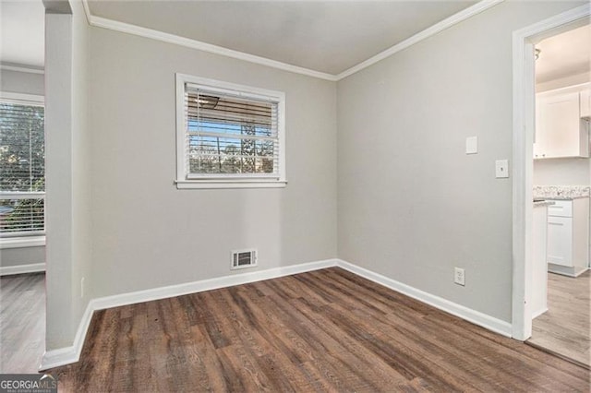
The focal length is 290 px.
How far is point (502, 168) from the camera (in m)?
2.090
